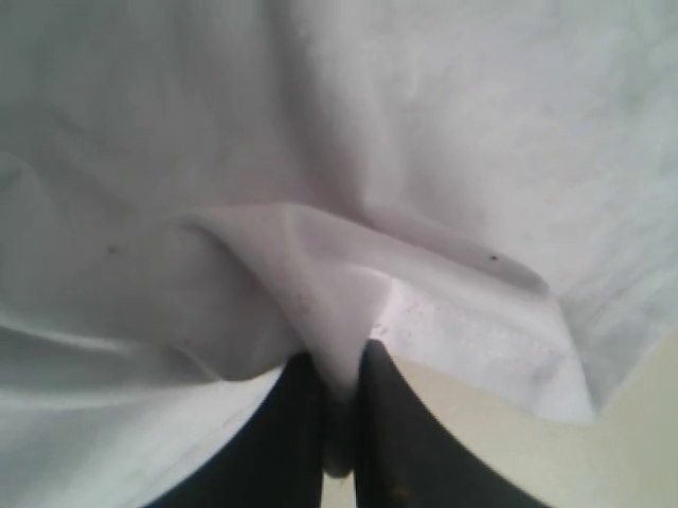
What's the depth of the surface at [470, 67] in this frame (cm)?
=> The surface at [470, 67] sits about 15.5 centimeters away.
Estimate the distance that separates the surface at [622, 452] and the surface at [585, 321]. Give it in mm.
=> Close to 46 millimeters.
